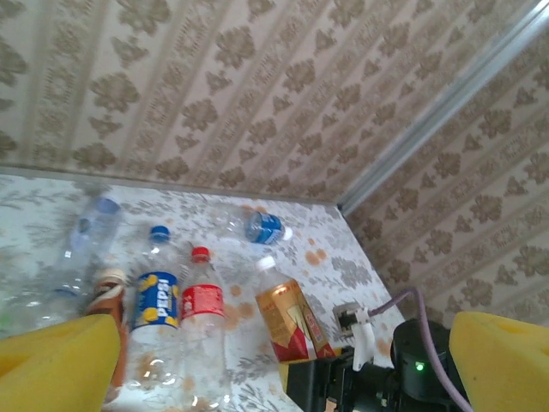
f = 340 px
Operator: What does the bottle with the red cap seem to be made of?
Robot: Clear plastic
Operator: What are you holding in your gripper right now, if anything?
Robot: I don't appear to be holding anything between my yellow fingers.
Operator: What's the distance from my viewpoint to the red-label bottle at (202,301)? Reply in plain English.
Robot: I'd estimate 46.4 centimetres.
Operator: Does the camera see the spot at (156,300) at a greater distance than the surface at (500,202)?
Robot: no
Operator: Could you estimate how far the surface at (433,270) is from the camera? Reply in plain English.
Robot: Approximately 83.5 centimetres.
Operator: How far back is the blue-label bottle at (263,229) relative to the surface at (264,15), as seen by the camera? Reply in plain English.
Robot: Around 15.7 centimetres, I think.
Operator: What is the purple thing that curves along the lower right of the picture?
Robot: It is a purple cable.
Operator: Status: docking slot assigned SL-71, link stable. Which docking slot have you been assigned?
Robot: SL-71
